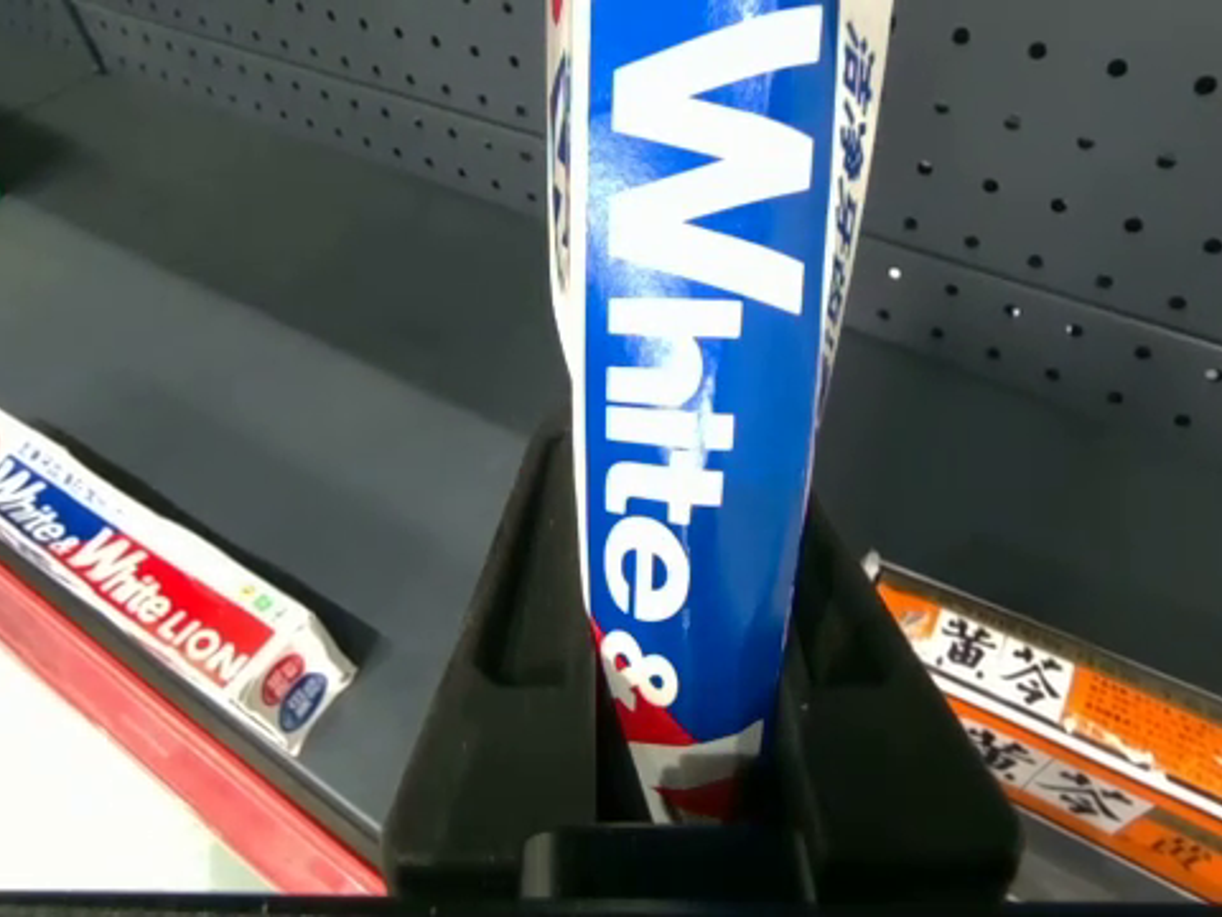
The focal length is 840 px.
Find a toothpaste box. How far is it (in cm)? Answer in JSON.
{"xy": [230, 632], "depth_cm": 24.7}
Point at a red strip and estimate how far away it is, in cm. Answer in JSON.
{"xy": [281, 841], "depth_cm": 26.9}
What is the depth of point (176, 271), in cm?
42.7
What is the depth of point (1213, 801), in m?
0.195
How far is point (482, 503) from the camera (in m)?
0.323
